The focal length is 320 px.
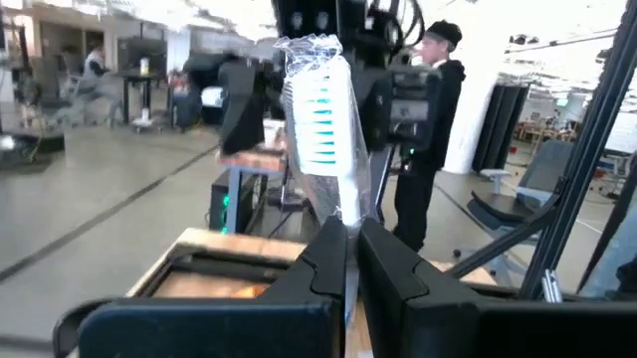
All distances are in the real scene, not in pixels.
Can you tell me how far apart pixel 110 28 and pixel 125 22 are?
22.6cm

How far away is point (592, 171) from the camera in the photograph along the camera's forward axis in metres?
0.569

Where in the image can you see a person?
(451, 107)

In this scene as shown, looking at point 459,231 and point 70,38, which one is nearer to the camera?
point 459,231

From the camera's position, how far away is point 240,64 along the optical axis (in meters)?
0.244

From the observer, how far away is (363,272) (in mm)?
86

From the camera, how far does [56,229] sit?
2.277m

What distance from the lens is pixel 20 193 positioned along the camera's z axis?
2705 mm

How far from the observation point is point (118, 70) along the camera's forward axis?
4851 millimetres

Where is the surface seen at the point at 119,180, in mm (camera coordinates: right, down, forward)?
(-2083, -12, 3324)

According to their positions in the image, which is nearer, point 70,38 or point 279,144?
point 279,144

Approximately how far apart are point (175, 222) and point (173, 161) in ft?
6.104

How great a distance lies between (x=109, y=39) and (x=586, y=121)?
5820 mm

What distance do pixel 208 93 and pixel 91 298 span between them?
1.947m

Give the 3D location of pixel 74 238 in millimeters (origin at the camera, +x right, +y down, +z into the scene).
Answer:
(-1700, 391, 2201)

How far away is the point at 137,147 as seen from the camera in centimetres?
461.2

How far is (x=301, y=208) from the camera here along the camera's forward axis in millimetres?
2851

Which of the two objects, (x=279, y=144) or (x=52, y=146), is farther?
(x=52, y=146)
